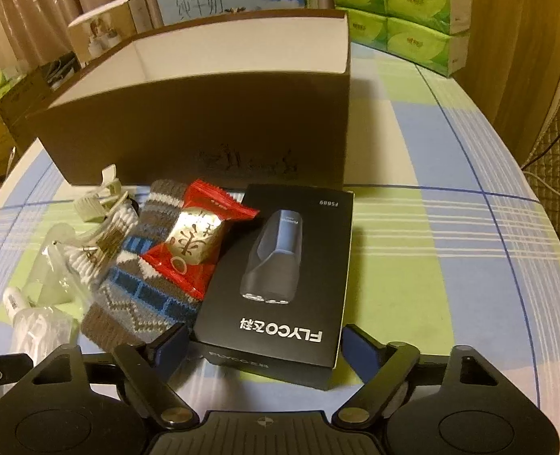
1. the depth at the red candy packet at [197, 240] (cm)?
~17.2 cm
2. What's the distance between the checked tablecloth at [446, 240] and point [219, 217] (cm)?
~18.6 cm
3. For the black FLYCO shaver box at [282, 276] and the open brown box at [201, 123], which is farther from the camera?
The open brown box
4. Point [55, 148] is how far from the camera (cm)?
~27.0 cm
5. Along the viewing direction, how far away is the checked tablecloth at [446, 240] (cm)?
~22.7 cm
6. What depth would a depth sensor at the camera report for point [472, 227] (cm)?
~23.3 cm
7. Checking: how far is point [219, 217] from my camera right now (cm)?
~17.6 cm
